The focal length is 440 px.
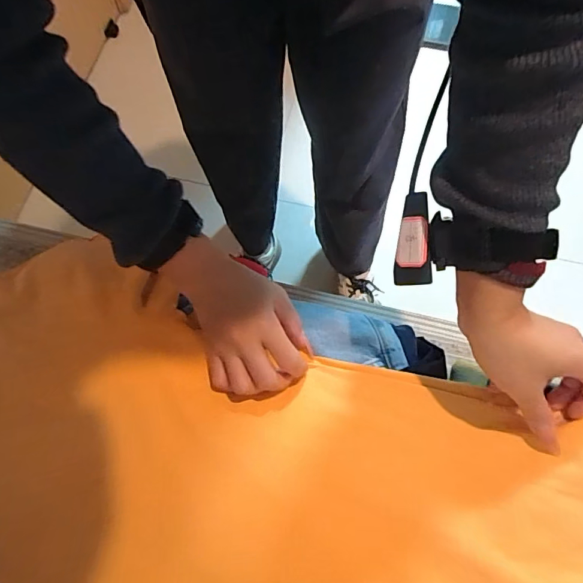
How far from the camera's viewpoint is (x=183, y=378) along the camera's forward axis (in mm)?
388

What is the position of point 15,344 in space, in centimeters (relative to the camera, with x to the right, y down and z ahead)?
(-26.7, 5.1, 42.2)

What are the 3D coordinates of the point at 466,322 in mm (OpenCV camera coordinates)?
(131, 23, 331)

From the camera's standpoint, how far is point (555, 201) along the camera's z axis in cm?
29.0

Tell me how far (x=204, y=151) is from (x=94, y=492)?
1.876 ft

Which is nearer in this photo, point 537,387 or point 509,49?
point 509,49

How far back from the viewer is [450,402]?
37.9 cm

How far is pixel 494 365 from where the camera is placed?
31.9 cm

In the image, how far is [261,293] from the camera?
387 millimetres

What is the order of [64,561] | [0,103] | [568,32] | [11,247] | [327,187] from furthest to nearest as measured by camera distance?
[327,187] > [11,247] > [64,561] > [0,103] > [568,32]

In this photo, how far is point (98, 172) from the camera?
1.030ft

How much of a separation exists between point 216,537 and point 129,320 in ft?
0.70

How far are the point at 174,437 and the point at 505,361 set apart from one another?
25.7cm

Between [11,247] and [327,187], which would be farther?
[327,187]

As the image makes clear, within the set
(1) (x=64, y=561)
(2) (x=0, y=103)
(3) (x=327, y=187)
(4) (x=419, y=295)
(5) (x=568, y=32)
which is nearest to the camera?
(5) (x=568, y=32)

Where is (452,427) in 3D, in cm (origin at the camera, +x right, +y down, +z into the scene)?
(13.6, 11.5, 37.0)

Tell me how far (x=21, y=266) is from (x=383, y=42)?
469 mm

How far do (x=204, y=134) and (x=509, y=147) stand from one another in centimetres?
54.5

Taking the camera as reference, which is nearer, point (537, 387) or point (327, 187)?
point (537, 387)

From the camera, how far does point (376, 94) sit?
22.01 inches

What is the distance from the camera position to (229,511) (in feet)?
1.04

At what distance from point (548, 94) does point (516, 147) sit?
0.103 ft

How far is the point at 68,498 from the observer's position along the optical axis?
337mm
